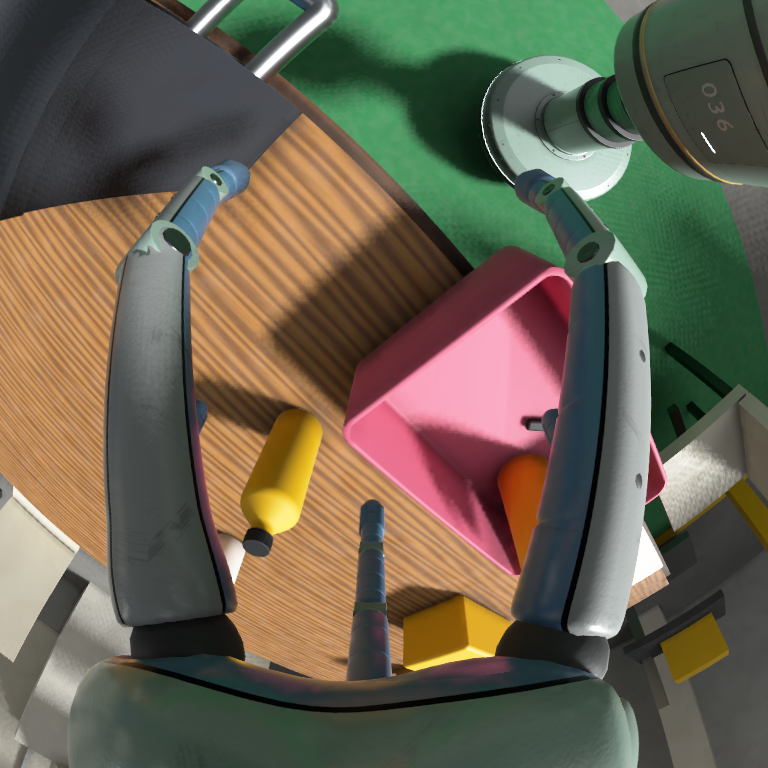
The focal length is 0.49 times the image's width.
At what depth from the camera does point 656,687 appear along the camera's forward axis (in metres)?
1.328

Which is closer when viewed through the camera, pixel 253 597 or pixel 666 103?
pixel 666 103

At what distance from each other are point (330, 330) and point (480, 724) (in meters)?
0.527

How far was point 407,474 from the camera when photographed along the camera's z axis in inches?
18.85

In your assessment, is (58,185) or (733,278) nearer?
(58,185)

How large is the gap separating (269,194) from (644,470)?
511mm

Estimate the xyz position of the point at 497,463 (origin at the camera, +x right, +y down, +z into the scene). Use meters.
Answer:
(0.196, 0.137, 0.625)

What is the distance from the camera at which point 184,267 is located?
0.210 feet

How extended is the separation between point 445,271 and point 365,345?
0.505 feet

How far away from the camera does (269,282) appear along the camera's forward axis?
0.498 m

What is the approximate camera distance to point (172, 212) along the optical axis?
0.071m

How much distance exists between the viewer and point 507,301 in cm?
34.0

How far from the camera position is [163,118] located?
7.62 inches

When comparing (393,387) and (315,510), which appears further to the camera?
(315,510)

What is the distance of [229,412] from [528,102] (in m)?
0.997

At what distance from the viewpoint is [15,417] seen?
0.650 meters

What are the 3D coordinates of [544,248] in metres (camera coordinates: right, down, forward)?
(0.548, -0.462, 1.157)

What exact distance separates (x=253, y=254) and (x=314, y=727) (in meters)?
0.530

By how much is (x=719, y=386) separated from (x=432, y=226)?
124.0 cm

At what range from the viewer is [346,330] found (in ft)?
1.737

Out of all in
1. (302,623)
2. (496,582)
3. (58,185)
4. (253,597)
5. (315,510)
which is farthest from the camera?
(302,623)

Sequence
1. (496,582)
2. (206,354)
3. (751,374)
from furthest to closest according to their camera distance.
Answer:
(751,374) > (496,582) > (206,354)

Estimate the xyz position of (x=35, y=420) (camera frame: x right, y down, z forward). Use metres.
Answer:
(-0.855, 0.090, 0.648)
